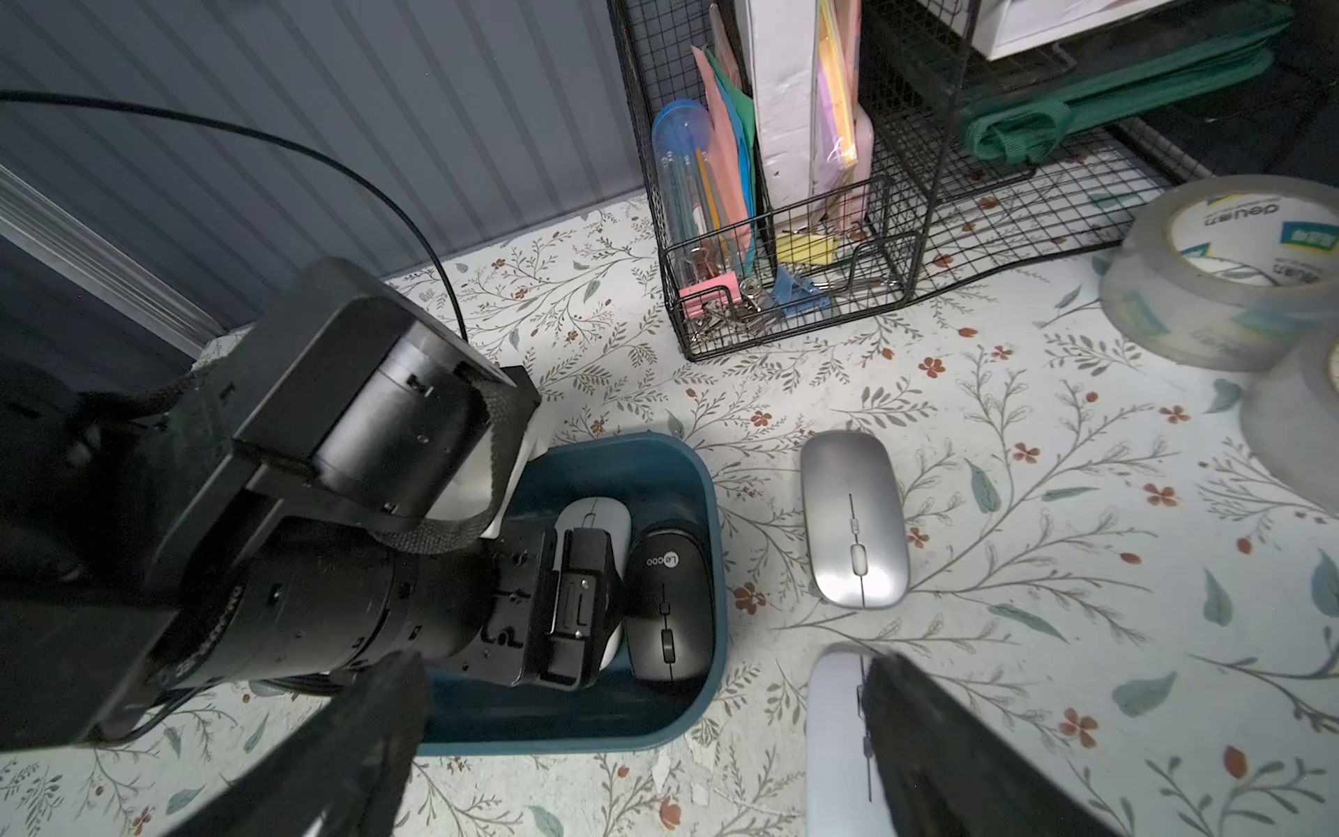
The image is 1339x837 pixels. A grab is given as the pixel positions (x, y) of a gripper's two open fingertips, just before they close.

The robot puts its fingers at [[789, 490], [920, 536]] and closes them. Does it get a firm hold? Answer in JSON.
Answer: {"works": true}

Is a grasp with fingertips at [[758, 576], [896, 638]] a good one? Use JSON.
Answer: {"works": false, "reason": "slips"}

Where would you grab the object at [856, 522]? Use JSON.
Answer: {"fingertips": [[787, 516], [917, 515]]}

